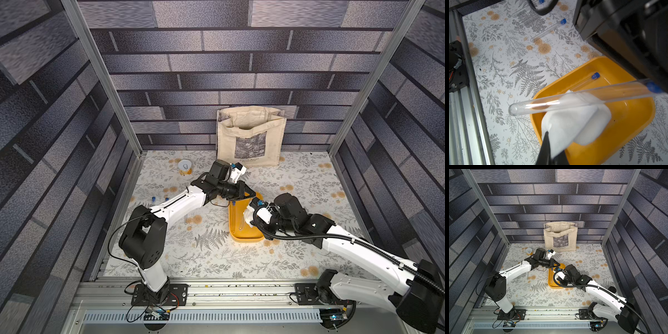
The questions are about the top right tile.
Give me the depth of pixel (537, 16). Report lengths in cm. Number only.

40

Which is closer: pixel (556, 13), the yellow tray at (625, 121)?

yellow tray at (625, 121)

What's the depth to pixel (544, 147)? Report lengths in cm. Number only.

7

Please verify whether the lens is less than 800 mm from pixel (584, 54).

yes

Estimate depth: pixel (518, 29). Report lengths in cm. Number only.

37

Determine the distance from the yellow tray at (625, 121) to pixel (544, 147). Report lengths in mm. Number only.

246

